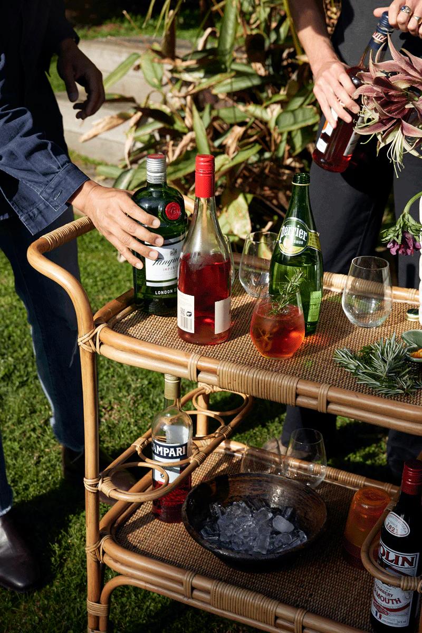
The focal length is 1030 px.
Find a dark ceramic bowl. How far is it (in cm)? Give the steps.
Location: (261, 490)
Edge pixels: (183, 509), (326, 509)
Size in pixels = 326 − 183 = 143 px
Real size ≈ 26.7 cm
Distance from the camera = focal length × real size ÷ size in pixels = 1030 × 26.7 ÷ 143 = 192.3 cm
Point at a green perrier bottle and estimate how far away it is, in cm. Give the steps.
Location: (300, 252)
Edge pixels: (296, 173), (306, 334)
Size in pixels = √((306 − 296)² + (334 − 173)²) = 161 px
Real size ≈ 27.4 cm
Distance from the camera = focal length × real size ÷ size in pixels = 1030 × 27.4 ÷ 161 = 175.3 cm
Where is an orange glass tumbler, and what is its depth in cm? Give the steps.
Location: (362, 520)
Edge pixels: (348, 561), (374, 488)
Size in pixels = √((374 − 348)² + (561 − 488)²) = 77 px
Real size ≈ 13.8 cm
Distance from the camera = focal length × real size ÷ size in pixels = 1030 × 13.8 ÷ 77 = 184.6 cm
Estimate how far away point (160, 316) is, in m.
1.792
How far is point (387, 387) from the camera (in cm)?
159.8
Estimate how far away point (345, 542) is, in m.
1.846
